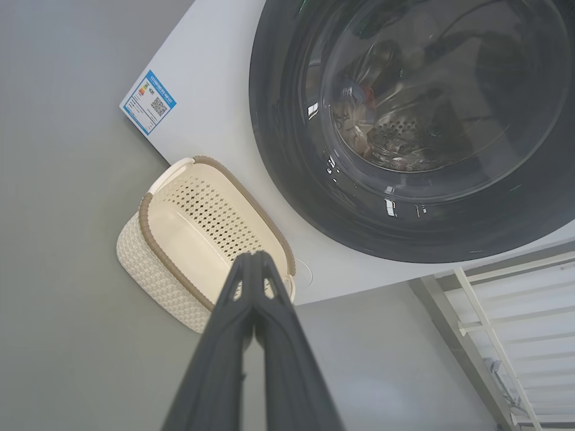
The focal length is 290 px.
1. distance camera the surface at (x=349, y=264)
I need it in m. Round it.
0.58 m.
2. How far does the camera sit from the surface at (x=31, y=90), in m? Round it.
0.40 m.
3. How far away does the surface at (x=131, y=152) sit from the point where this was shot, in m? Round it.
0.51 m.
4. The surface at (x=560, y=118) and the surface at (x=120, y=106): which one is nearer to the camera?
The surface at (x=560, y=118).
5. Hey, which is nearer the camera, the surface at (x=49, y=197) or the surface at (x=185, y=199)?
The surface at (x=49, y=197).
